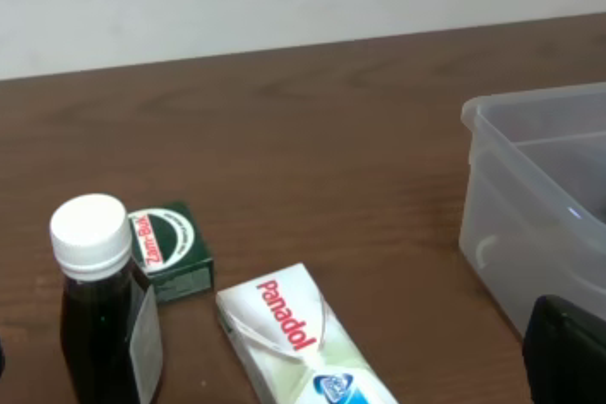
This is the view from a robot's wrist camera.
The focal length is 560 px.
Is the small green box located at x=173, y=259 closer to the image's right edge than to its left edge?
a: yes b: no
b
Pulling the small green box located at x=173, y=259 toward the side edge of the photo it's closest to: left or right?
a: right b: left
b
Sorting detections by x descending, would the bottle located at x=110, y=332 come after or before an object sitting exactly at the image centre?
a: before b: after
b
